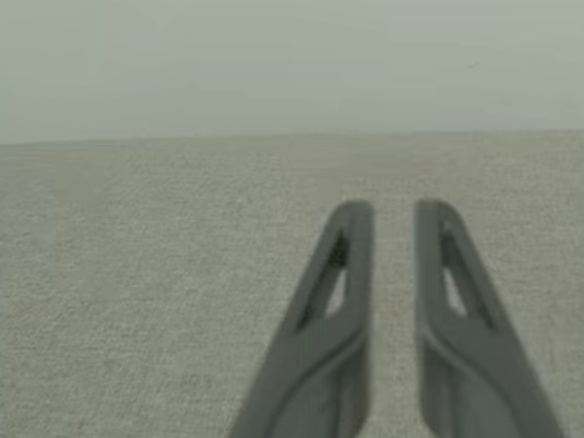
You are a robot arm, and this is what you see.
> Between the spot at pixel <348, 8> and the spot at pixel <417, 100>, what's the distance, in inches?
4.1 in
> Between the spot at pixel <6, 198> and the spot at pixel <300, 109>, what's the distance, in inches?
12.3 in
> Between the spot at pixel <569, 59> and the spot at pixel <215, 196>, what's the distance, in inches?
14.5 in
> At what distance from the camera does the spot at pixel <569, 59> appear, in inches?
24.1 in
> Camera distance of the spot at pixel <300, 109>, in inches?
27.3 in
> please estimate depth for the spot at pixel <6, 198>
(Unit: inches)
17.8 in
